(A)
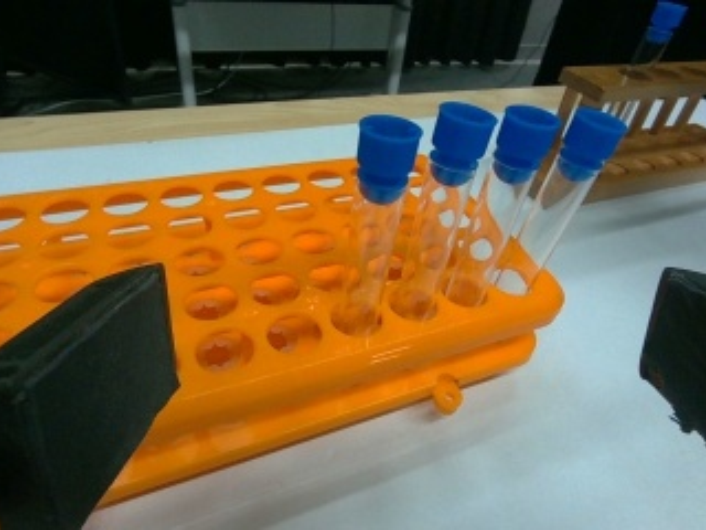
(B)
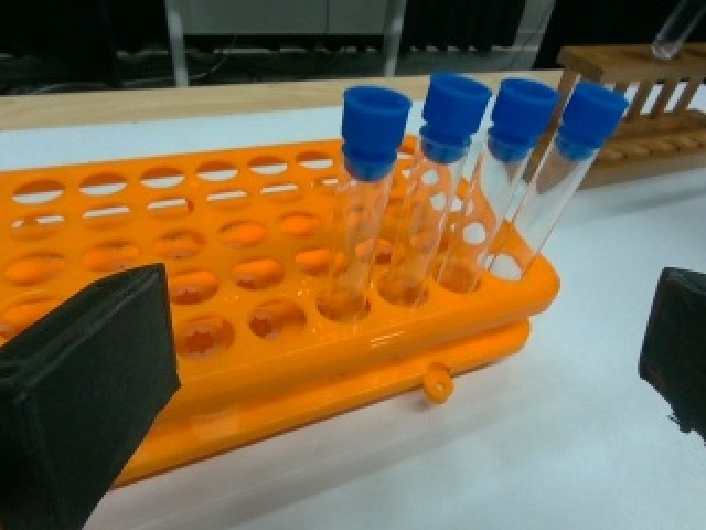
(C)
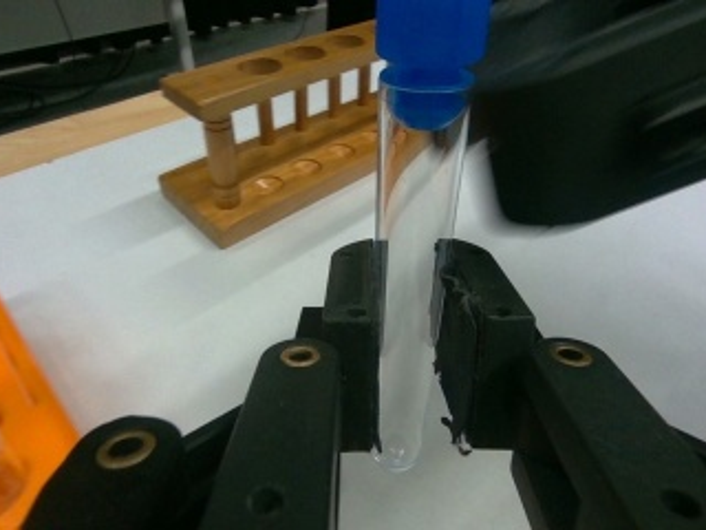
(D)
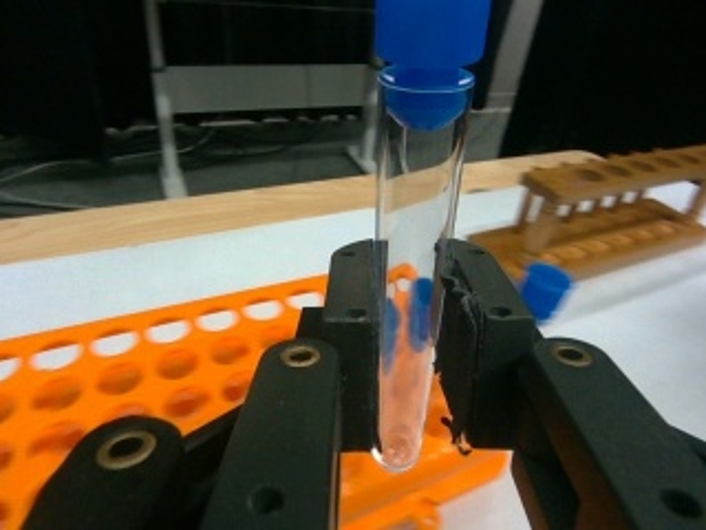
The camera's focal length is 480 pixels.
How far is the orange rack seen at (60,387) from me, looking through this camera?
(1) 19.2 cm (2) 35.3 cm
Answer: (1)
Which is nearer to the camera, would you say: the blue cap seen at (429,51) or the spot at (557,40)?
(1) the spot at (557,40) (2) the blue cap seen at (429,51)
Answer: (2)
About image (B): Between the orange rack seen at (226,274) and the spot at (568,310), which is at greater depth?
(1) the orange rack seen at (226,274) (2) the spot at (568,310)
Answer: (2)
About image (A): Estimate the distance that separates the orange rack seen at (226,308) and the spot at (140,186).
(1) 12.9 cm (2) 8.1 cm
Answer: (2)
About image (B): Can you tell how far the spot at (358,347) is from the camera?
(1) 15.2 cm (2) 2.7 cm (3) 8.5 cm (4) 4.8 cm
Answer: (1)
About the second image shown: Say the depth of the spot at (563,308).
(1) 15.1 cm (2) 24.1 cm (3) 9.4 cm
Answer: (2)
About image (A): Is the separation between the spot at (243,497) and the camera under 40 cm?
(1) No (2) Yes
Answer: (2)
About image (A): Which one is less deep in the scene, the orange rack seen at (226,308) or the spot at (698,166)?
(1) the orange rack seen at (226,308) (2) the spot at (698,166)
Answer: (1)
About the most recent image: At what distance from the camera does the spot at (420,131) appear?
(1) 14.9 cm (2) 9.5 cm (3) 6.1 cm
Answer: (3)
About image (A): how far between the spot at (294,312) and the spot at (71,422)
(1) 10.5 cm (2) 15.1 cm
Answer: (1)
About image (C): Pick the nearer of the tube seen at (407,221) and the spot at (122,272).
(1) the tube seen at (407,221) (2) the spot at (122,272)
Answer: (1)
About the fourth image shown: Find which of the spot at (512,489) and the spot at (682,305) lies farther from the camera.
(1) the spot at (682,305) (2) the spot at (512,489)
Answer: (1)
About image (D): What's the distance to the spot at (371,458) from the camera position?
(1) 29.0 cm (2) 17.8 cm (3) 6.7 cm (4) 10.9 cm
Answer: (2)
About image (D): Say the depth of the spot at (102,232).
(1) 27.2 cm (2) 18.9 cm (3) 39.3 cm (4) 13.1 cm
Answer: (3)
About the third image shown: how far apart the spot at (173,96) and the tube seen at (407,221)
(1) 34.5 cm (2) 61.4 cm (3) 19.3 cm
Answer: (3)
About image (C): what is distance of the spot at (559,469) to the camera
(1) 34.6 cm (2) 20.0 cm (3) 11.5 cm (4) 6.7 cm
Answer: (4)
